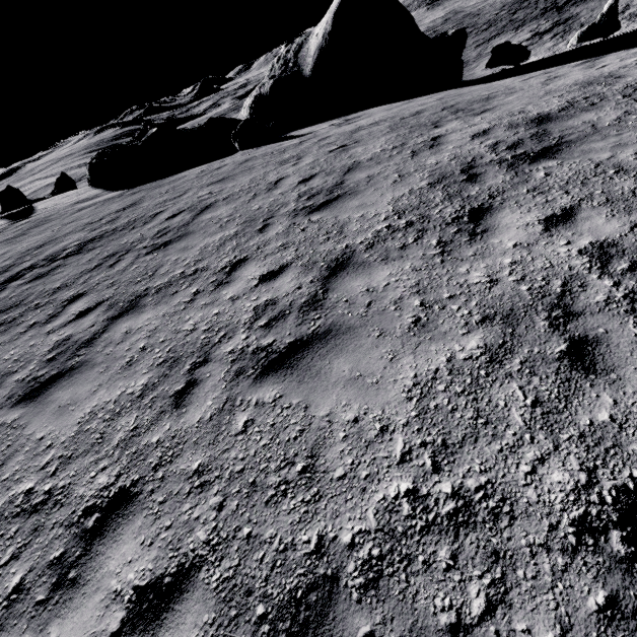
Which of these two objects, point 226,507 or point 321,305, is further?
point 321,305

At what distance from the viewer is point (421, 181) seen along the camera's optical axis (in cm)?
628

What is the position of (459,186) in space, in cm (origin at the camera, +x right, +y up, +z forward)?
(248, 233, 569)

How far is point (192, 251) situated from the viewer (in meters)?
7.18

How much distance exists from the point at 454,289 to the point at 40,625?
4.86 m

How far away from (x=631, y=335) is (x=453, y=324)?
141cm

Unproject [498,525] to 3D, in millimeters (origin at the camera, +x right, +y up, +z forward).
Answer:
(1178, -1357, 2131)

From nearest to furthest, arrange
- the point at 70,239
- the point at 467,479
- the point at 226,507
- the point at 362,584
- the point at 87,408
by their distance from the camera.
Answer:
the point at 362,584
the point at 467,479
the point at 226,507
the point at 87,408
the point at 70,239

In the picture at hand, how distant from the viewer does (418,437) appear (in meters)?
2.71

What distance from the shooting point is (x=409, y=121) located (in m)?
10.1

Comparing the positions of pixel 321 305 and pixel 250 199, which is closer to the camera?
pixel 321 305

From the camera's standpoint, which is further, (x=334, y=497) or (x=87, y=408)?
(x=87, y=408)

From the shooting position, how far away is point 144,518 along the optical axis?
2.94 metres

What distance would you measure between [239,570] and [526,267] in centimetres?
409

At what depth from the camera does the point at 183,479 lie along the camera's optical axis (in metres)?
3.11

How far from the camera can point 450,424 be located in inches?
106

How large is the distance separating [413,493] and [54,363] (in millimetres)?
6004

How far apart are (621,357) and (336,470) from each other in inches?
99.4

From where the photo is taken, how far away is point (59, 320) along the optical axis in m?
6.66

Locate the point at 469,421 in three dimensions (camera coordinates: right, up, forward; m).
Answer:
(1.24, -0.85, 2.67)

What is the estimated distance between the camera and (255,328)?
447cm

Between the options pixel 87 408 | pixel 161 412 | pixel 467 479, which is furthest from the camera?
pixel 87 408

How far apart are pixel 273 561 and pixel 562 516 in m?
1.98
